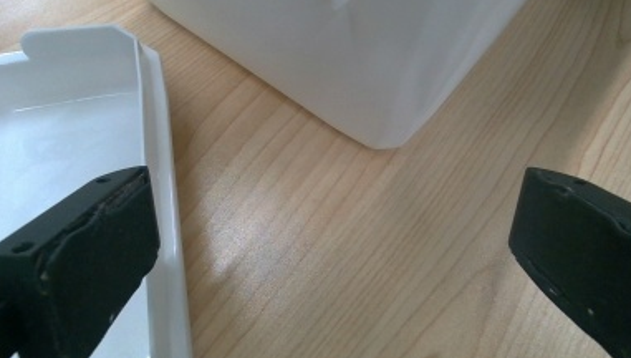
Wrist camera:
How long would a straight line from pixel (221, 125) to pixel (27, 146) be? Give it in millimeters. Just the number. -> 83
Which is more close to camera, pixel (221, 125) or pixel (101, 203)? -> pixel (101, 203)
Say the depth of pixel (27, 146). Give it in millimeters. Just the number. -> 151
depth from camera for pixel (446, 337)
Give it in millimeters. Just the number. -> 125
